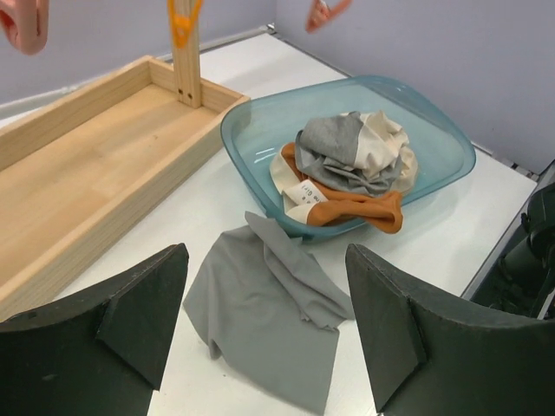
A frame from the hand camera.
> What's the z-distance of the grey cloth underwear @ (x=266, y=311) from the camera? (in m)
0.395m
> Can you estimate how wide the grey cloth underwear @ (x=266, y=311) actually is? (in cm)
18.5cm
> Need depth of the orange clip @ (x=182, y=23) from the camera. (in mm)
506mm
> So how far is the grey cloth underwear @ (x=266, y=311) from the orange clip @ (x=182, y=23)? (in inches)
17.1in
